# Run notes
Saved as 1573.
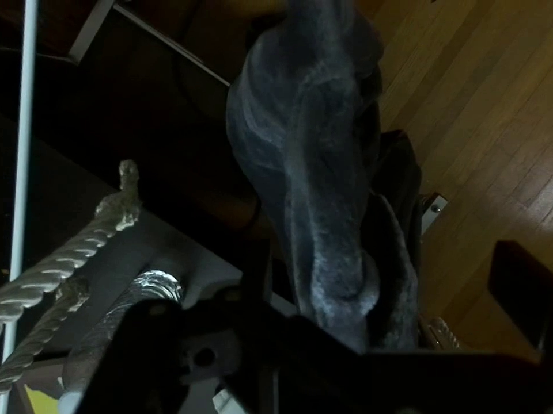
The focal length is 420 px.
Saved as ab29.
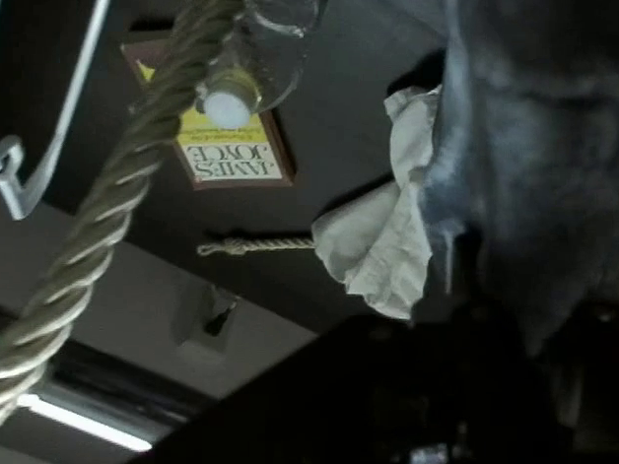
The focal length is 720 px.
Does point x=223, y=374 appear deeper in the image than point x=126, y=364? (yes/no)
yes
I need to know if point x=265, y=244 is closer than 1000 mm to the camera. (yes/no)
yes
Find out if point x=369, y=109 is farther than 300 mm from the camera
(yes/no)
yes
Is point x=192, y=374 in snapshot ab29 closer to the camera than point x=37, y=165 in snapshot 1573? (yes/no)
no
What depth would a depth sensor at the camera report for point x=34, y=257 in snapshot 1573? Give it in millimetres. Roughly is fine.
479
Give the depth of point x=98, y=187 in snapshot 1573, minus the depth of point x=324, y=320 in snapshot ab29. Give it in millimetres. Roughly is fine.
-483
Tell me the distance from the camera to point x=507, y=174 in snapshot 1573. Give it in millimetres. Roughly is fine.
887
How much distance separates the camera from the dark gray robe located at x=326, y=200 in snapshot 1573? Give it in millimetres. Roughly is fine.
152
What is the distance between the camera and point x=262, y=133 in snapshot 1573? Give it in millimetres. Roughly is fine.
301
